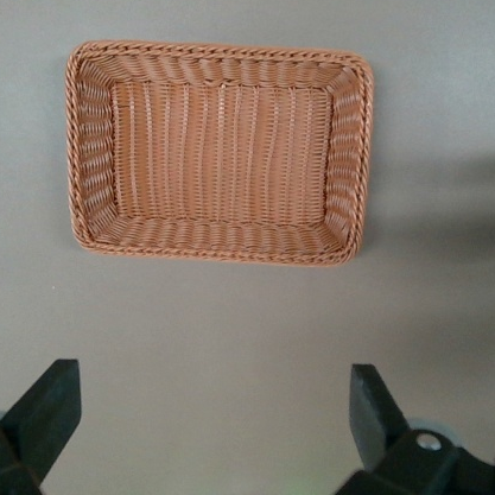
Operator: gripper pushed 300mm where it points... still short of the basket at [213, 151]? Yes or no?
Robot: Yes
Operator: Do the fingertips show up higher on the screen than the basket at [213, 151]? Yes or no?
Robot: No.
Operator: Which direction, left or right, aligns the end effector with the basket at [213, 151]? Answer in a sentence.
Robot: With the gripper as reference, the basket at [213, 151] sits to the left.
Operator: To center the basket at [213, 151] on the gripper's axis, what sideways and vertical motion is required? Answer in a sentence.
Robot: To line the gripper up with the basket at [213, 151] in its own frame, it should move 31mm to the left and 106mm up.
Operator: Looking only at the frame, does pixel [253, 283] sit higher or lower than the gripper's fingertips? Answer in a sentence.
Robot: In the frame, pixel [253, 283] appears higher than the gripper's fingertips.
